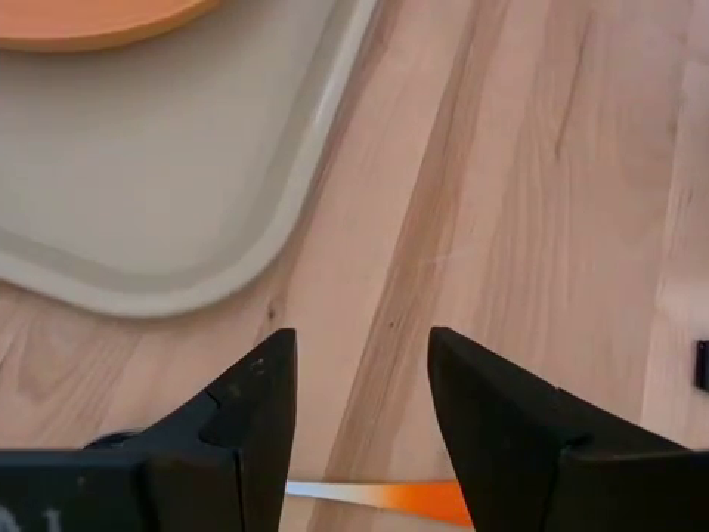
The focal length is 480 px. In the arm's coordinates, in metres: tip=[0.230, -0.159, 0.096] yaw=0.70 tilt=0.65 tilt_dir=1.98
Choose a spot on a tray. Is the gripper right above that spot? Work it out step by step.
Tray: at (99, 175)
Going straight down, the gripper lands at: (288, 377)
Error right in the picture ≈ -0.089 m
Error up in the picture ≈ 0.090 m
Picture right, in the arm's axes = (cos(yaw), sin(yaw)) = (cos(0.70), sin(0.70)) = (0.765, 0.644)
Picture up, in the arm's axes = (-sin(yaw), cos(yaw)) = (-0.644, 0.765)
Move = error right × picture right + error up × picture up = -0.089 × (0.765, 0.644) + 0.090 × (-0.644, 0.765) = (-0.126, 0.012) m
Target = tip + move = (0.230, -0.159) + (-0.126, 0.012) = (0.104, -0.147) m
Distance to move = √((-0.126)² + 0.012²) = 0.127 m
Lined up (within 0.02 m)? 0.127 ≥ 0.02, so no
